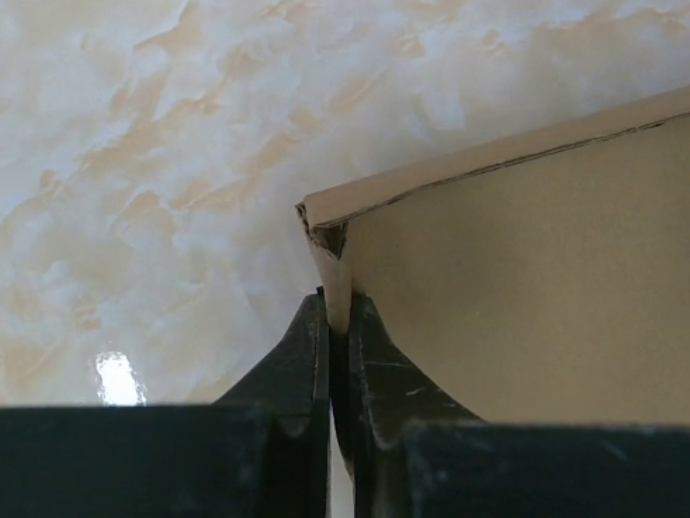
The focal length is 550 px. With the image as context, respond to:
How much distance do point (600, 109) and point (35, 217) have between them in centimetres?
20.4

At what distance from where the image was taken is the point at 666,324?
18.4cm

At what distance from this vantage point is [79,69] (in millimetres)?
194

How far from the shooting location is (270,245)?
0.19 m

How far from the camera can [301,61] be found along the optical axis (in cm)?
19.3

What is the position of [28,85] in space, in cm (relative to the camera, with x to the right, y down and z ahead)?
(-11.5, -6.3, 19.4)

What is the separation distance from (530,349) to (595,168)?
0.209 feet

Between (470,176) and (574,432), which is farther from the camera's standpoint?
(470,176)

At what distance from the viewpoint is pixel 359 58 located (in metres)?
0.19

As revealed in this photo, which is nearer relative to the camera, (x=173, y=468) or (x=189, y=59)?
(x=173, y=468)

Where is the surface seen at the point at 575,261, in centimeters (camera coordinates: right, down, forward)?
(7.6, 0.1, 18.2)

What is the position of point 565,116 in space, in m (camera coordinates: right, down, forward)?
(0.078, -0.050, 0.192)

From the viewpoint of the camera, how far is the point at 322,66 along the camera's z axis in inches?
7.61

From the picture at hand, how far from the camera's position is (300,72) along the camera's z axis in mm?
193

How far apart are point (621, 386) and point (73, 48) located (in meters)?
0.23

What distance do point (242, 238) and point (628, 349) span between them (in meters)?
0.14

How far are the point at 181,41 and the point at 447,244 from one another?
4.68 inches

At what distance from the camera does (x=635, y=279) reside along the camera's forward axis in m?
0.18

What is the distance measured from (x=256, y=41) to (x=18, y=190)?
10.0cm

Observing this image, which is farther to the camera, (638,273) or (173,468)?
(638,273)

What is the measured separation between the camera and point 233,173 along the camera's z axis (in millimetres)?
192
